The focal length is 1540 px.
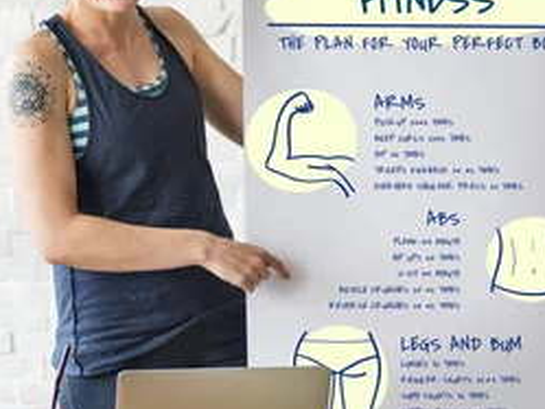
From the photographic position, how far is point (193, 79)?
3157 mm

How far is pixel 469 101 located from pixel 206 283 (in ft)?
2.06

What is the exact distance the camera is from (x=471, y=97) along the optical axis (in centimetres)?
307

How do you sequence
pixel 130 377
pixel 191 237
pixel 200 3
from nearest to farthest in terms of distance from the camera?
pixel 130 377 → pixel 191 237 → pixel 200 3

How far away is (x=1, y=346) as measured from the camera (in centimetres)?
438

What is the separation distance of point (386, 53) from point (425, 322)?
1.76 ft

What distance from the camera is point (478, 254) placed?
305 cm

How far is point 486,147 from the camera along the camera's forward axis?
3.07 m

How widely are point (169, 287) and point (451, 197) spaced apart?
0.58m

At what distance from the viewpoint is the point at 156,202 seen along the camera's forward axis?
302 centimetres

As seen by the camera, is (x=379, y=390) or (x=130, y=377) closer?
(x=130, y=377)

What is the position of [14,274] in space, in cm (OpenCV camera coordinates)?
(-74, 20, 438)

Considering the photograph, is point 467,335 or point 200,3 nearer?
point 467,335

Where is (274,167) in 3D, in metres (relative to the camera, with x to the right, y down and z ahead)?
(0.00, -0.07, 3.03)

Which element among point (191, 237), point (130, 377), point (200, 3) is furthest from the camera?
point (200, 3)

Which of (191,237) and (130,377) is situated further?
(191,237)

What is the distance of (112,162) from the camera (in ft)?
9.76

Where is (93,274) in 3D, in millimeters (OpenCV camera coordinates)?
(-349, 136, 2986)

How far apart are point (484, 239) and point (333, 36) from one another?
0.50 m

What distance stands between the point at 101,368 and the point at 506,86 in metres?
0.97

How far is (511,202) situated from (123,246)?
2.52 ft

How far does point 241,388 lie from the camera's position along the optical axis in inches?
90.3

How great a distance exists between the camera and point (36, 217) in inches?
115
